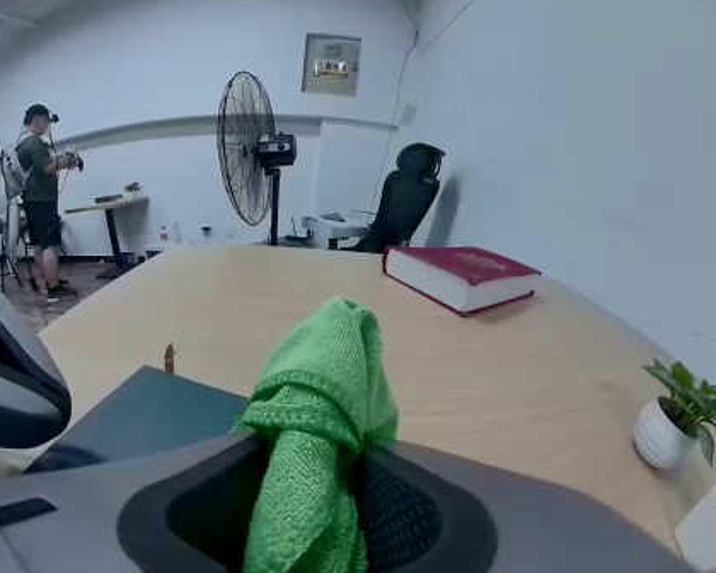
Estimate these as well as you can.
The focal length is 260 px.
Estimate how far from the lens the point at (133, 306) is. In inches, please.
approx. 9.3 in
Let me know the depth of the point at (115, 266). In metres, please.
approx. 2.036 m
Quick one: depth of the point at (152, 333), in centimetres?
approx. 20.0 cm
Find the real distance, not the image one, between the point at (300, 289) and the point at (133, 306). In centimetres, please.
approx. 21.8 cm
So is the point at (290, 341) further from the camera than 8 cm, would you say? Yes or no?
yes
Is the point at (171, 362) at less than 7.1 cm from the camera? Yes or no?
no
